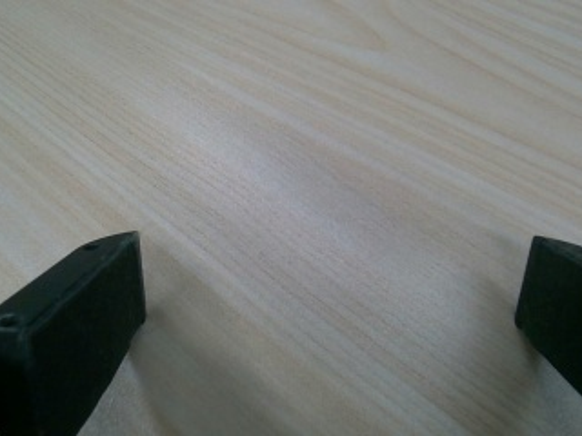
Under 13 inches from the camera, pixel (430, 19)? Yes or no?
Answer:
yes
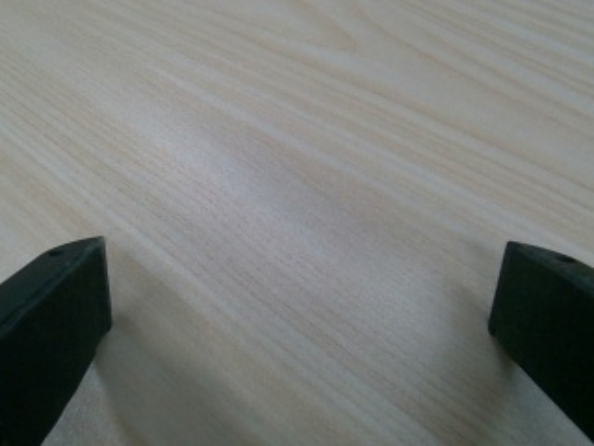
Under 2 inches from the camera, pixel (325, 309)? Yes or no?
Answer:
no
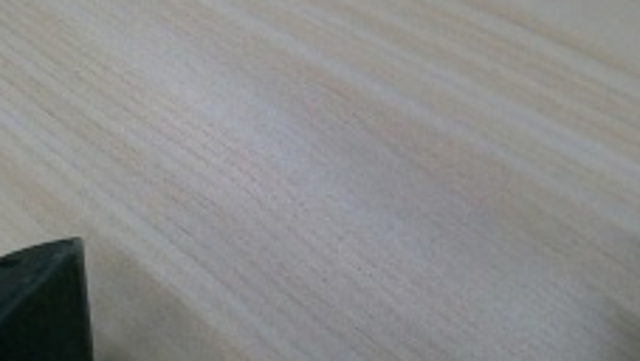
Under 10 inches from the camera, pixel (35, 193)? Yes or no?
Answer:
yes
